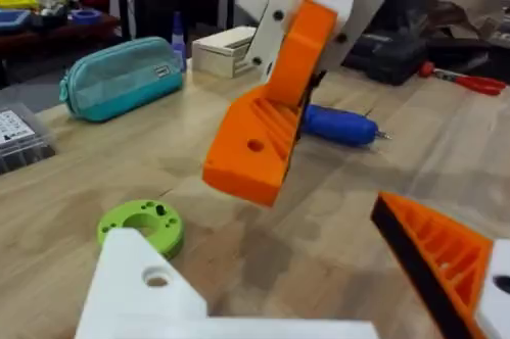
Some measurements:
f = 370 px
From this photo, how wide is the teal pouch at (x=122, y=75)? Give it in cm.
10 centimetres
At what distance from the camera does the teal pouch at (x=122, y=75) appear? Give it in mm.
627 millimetres
